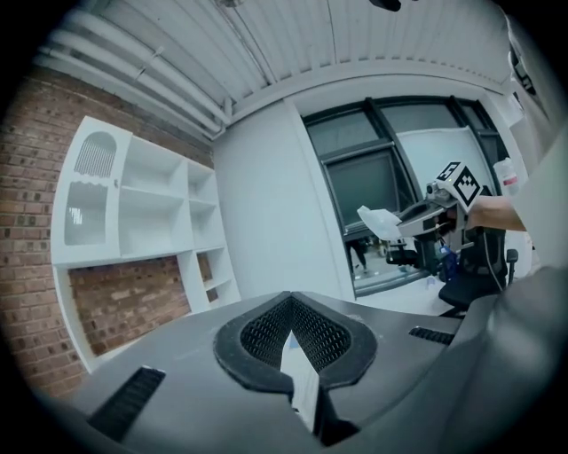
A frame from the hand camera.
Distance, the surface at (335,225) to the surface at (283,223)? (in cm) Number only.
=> 45.2
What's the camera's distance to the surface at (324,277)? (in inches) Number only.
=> 42.9
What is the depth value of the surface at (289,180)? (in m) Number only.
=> 1.182
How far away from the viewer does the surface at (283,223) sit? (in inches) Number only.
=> 47.0
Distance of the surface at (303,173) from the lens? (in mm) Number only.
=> 1146
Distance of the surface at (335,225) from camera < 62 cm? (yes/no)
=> No.
